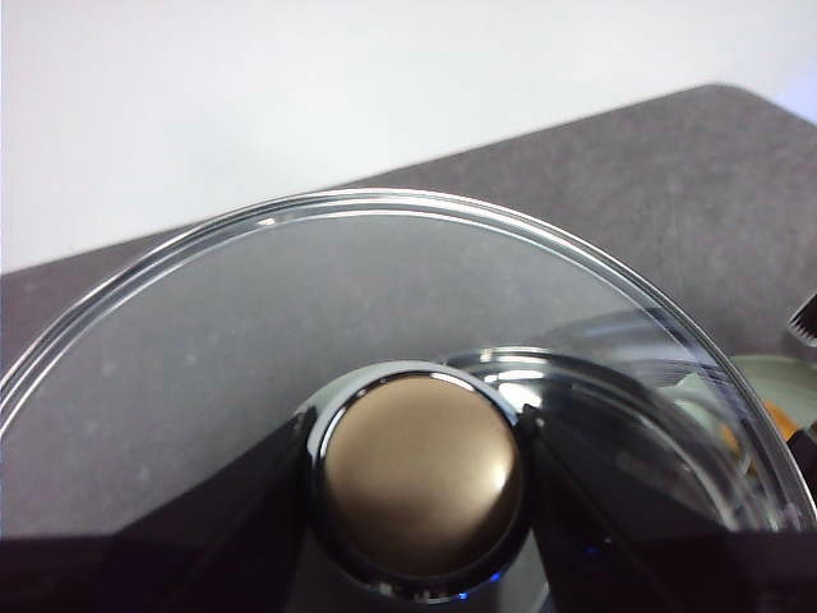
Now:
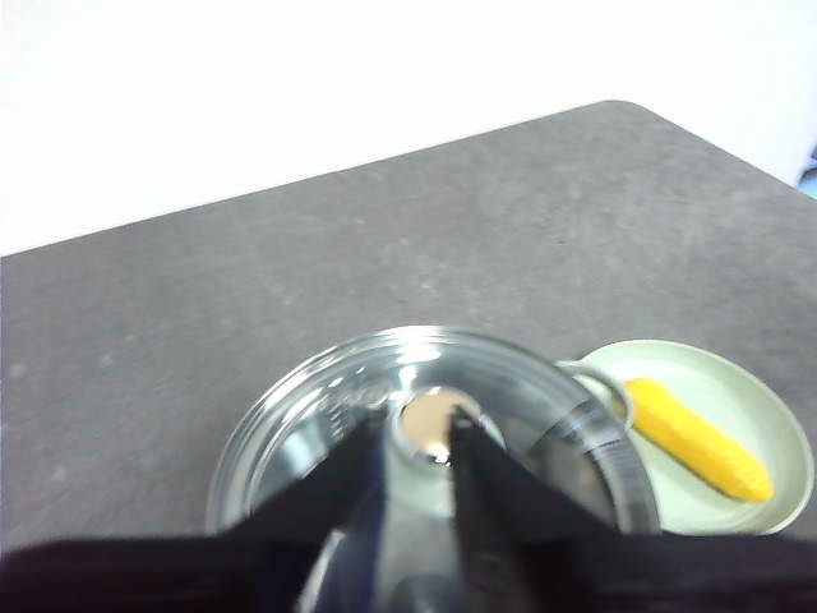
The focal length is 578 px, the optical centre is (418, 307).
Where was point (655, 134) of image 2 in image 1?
[765, 121]
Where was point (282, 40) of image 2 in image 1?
[365, 31]
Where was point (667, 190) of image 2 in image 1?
[780, 184]
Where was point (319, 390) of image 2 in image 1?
hidden
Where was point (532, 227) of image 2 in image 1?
[627, 226]
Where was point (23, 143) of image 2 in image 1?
[114, 143]
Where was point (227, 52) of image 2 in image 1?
[310, 47]
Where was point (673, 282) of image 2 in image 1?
[789, 289]
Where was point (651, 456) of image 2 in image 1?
hidden
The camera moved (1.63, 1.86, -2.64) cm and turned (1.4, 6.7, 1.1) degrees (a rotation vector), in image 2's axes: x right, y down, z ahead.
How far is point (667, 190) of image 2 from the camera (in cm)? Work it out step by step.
In image 1: (780, 184)
Lens distortion: small
Corrected for the turn = (780, 184) rotated by (-1.4, -6.7, -1.1) degrees = (688, 200)
Shift in x = 688 - 667 = 21 px
Pixels from centre = 688 - 418 = 270 px
Depth = (focal length * move right - pixels from centre * move ahead) / shift = (578 * 1.63 - 270 * (-2.64)) / 21 = (942.14 - (-712.8)) / 21 = 1654.94 / 21 = 78.8 cm
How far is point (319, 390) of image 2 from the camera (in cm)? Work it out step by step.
In image 1: hidden, so can't triangulate
Depth ≈ 38.4 cm
